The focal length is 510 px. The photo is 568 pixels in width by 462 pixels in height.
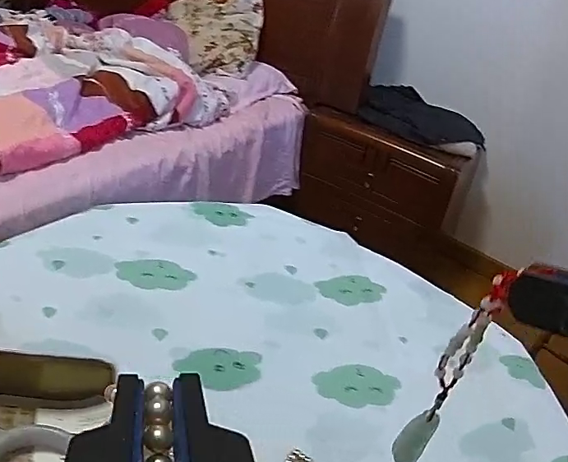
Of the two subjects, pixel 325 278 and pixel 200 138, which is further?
pixel 200 138

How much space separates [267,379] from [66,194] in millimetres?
711

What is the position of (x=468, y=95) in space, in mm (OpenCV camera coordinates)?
(693, -483, 1717)

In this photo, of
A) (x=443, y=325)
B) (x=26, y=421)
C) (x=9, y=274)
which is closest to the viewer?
(x=26, y=421)

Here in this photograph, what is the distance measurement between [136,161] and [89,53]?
501 millimetres

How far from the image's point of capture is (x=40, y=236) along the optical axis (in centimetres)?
45.1

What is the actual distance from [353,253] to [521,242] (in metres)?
1.497

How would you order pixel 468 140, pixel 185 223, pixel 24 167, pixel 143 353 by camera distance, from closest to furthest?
1. pixel 143 353
2. pixel 185 223
3. pixel 24 167
4. pixel 468 140

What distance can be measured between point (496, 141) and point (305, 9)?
820 mm

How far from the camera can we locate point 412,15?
1711mm

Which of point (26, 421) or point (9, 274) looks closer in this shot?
point (26, 421)

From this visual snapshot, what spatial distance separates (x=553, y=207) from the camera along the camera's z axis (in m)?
1.683

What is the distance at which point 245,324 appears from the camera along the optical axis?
1.357 ft

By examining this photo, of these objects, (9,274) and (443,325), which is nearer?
(9,274)

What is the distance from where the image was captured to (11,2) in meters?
2.397

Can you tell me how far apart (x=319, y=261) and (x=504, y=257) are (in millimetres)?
1558

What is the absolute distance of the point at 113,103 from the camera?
1159 millimetres

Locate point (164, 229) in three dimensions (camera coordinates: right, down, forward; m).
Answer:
(-0.121, -0.001, 0.506)

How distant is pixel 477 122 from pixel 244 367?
1.626 m

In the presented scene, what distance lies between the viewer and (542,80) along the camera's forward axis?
1.565m

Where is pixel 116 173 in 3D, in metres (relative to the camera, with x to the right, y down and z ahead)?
(-0.351, -0.124, 1.025)

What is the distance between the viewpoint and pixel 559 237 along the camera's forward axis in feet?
5.581

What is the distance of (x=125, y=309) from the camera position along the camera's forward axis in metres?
0.396
